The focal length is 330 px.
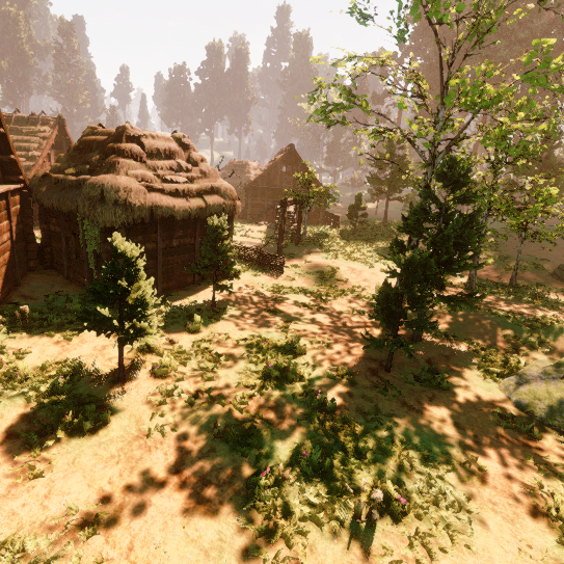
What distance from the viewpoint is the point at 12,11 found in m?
62.5

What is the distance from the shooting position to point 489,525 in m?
5.95

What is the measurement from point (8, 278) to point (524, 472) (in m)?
15.9

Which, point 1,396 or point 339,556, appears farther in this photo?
point 1,396

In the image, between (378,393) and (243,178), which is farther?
(243,178)

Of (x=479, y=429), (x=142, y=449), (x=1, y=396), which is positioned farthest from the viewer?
(x=479, y=429)

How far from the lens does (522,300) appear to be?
16524 millimetres

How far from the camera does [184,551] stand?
4.97m

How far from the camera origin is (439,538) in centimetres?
558

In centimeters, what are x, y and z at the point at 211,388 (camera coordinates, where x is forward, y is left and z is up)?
(838, 179, -265)

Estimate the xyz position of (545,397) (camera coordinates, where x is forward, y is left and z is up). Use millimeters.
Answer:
(9064, -6665, -2889)

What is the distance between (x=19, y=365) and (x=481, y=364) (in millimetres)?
12997

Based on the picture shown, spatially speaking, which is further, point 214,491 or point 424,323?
point 424,323

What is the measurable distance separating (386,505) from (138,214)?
34.9ft

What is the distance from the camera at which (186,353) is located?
975cm

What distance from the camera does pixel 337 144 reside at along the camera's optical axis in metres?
69.1

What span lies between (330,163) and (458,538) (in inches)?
2737

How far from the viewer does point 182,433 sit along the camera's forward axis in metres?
7.01

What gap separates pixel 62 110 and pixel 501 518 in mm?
99546

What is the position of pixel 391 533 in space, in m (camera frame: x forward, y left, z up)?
(5.59, -1.70, -3.94)

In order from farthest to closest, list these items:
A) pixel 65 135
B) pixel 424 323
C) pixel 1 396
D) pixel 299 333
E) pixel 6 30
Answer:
1. pixel 6 30
2. pixel 65 135
3. pixel 299 333
4. pixel 424 323
5. pixel 1 396

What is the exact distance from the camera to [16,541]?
474cm

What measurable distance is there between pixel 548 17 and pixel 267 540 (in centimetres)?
7098
